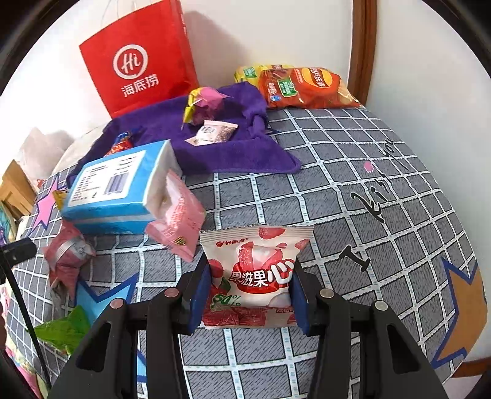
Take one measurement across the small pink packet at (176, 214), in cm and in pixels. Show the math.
Real size ≈ 4.1 cm
Edge pixels: (160, 208), (202, 224)
Size in pixels = sqrt((202 - 160)^2 + (224 - 208)^2) = 45 px
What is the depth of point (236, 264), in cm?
9.5
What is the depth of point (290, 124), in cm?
27.2
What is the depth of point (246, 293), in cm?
9.3
